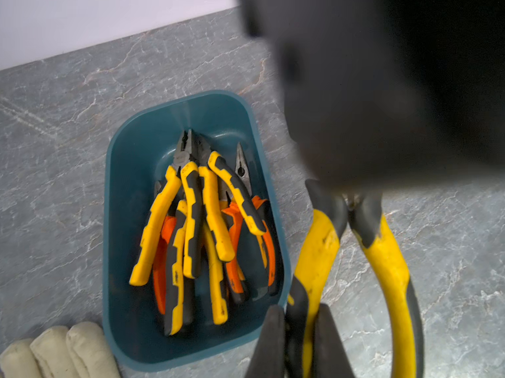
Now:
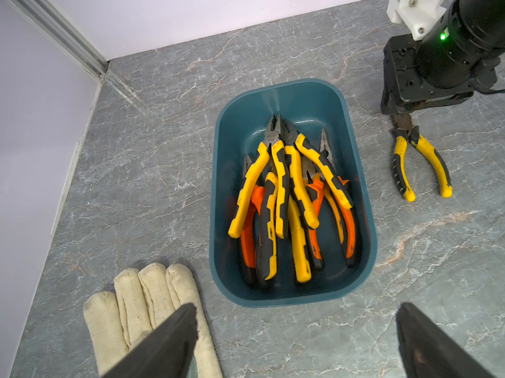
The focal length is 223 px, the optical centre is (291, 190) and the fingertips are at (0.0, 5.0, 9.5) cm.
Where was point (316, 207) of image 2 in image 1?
[233, 234]
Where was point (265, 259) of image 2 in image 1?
[169, 310]
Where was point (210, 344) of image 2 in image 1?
out of view
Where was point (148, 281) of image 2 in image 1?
[44, 352]
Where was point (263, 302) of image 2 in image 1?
[175, 361]
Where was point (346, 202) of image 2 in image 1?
[256, 230]
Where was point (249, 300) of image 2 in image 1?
[157, 363]
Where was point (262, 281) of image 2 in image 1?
[168, 336]
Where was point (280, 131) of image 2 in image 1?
[191, 150]
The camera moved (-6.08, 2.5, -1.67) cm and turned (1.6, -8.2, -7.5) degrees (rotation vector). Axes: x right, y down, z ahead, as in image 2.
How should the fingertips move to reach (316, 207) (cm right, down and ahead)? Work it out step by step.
Match in image 1: (233, 234)
Lens distortion: small
With the camera's turn undone = (233, 234) rotated by (-1.6, 8.2, 7.5) degrees = (260, 233)
Disparity in x = 260 − 316 = -56 px
Pixels from centre = 260 − 291 = -31 px
Depth = (focal length × move right − pixels from centre × move ahead) ÷ disparity = (223 × (-6.08) − (-31) × (-1.67)) ÷ (-56) = (-1355.84 − 51.77) ÷ (-56) = -1407.61 ÷ (-56) = 25.1 cm
Right of the camera = (x − centre x) × depth ÷ focal length = (316 − 291) × 25.1 ÷ 223 = 2.8 cm
Down from the camera = (y − centre y) × depth ÷ focal length = (207 − 190) × 25.1 ÷ 223 = 1.9 cm
From the fingertips = (right, down, depth) − fingertips = (2.8, 1.9, 25.1) − (0.0, 5.0, 9.5) = (2.8, -3.1, 15.6) cm
Between the fingers? no
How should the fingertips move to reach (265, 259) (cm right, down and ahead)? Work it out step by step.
Match in image 1: (169, 310)
Lens distortion: small
With the camera's turn undone = (169, 310) rotated by (-1.6, 8.2, 7.5) degrees = (192, 295)
Disparity in x = 192 − 265 = -73 px
Pixels from centre = 192 − 291 = -99 px
Depth = (focal length × move right − pixels from centre × move ahead) ÷ disparity = (223 × (-6.08) − (-99) × (-1.67)) ÷ (-73) = (-1355.84 − 165.33) ÷ (-73) = -1521.17 ÷ (-73) = 20.8 cm
Right of the camera ≈ -2.4 cm
Down from the camera ≈ 6.0 cm
From the fingertips = (right, down, depth) − fingertips = (-2.4, 6.0, 20.8) − (0.0, 5.0, 9.5) = (-2.4, 1.0, 11.3) cm
Between the fingers? no
